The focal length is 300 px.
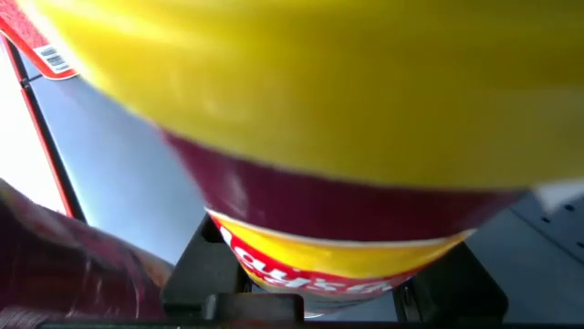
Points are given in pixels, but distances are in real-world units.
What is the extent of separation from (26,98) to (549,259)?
1.780ft

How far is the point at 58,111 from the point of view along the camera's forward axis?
1.093 feet

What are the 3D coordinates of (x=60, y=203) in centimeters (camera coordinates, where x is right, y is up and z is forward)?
(-21.0, -3.4, 27.4)

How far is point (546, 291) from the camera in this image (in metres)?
0.214

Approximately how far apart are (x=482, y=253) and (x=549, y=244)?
0.054 meters

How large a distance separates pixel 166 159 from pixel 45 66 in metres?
0.201

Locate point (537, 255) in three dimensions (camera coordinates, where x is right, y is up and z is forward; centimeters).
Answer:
(19.1, -6.8, 22.6)

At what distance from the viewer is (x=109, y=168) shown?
29.0 centimetres

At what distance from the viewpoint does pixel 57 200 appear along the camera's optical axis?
0.277m

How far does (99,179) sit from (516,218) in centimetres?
37.0

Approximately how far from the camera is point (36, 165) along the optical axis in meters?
0.302

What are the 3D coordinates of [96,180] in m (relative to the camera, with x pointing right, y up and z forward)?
(-0.183, -0.014, 0.283)

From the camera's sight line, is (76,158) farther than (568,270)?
Yes

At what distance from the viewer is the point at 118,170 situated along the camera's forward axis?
11.34 inches

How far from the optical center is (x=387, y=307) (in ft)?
0.667

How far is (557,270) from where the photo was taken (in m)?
0.221

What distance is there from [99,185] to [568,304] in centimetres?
39.0

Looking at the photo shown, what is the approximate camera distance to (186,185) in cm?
27.6
